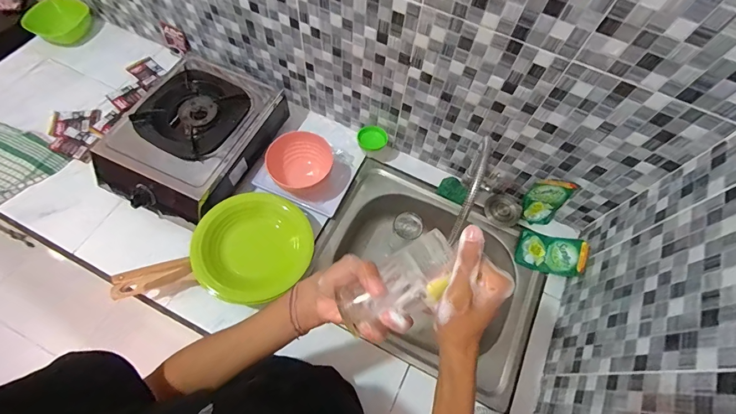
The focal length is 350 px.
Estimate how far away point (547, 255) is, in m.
0.77
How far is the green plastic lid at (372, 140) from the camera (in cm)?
85.3
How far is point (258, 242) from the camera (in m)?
0.70
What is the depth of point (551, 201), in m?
0.77
